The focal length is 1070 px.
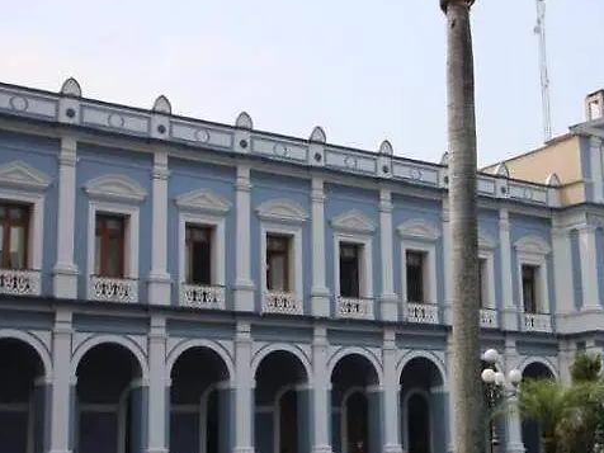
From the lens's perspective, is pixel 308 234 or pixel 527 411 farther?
pixel 308 234

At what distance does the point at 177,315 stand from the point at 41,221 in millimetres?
4073

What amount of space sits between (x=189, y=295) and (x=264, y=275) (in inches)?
95.9

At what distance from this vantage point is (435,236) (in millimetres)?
33928

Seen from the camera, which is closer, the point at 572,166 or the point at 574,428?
the point at 574,428

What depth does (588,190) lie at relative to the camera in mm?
36286

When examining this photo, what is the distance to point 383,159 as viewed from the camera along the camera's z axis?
3325 centimetres

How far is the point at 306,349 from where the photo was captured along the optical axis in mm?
30512

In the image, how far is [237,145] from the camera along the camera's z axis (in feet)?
100

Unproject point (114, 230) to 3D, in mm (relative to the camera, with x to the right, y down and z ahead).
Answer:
(-4780, 111, 28862)

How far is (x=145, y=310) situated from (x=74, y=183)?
3622 mm

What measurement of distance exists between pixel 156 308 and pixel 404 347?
807 centimetres

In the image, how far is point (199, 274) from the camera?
30.1 meters

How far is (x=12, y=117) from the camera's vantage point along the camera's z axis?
89.0ft

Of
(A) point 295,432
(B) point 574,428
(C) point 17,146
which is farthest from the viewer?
(A) point 295,432

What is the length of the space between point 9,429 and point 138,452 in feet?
11.2

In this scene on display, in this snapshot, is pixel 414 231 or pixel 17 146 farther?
pixel 414 231

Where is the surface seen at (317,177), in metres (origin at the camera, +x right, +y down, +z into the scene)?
(0.50, -1.44, 31.63)

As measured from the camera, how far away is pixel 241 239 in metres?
30.1

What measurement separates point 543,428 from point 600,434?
1186mm

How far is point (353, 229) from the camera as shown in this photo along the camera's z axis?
32.3 metres

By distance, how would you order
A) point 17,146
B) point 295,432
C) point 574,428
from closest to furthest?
point 574,428, point 17,146, point 295,432

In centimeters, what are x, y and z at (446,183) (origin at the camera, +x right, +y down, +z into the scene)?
(466, -140, 3454)
